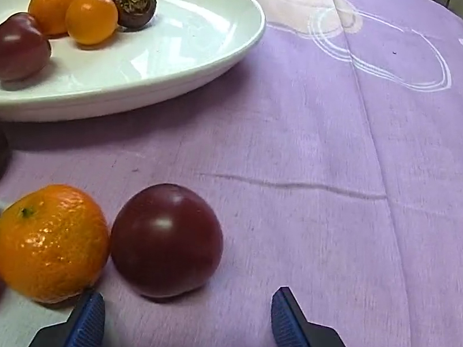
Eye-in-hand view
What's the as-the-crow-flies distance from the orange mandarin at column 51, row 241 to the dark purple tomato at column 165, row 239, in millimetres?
Looks like 36 millimetres.
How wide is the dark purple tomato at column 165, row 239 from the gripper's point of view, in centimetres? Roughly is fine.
About 4 centimetres.
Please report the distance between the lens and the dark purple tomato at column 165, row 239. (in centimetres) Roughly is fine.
11 centimetres.
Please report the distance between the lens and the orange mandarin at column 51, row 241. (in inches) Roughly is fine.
Looks like 4 inches.
